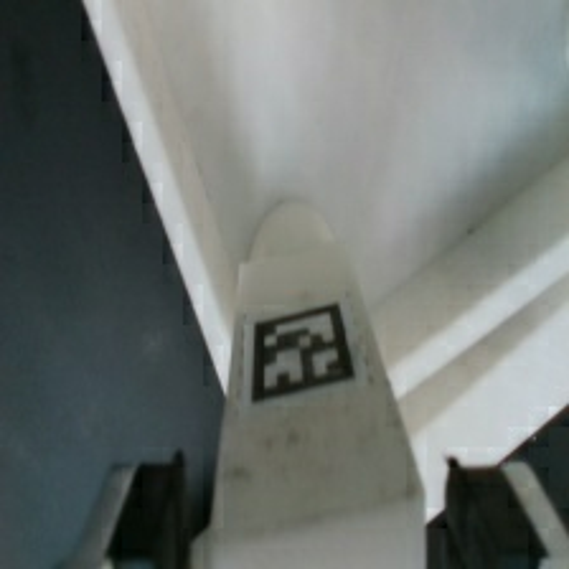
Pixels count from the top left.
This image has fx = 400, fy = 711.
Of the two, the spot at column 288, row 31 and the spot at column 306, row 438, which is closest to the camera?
the spot at column 306, row 438
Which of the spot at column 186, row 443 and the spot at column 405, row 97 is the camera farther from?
the spot at column 186, row 443
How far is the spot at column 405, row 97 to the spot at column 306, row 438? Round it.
3 inches
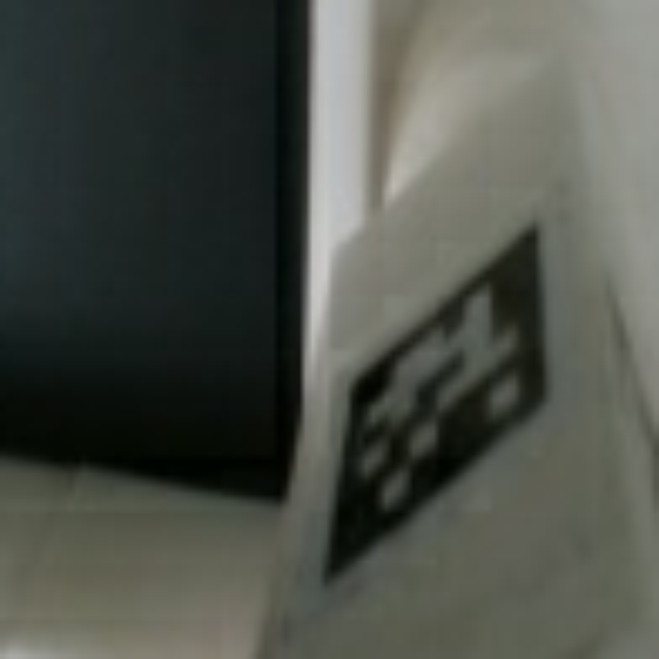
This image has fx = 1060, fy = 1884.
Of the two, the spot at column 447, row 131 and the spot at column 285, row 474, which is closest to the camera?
the spot at column 447, row 131
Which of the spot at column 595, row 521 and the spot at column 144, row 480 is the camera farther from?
the spot at column 144, row 480
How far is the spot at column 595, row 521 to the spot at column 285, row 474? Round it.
5 inches
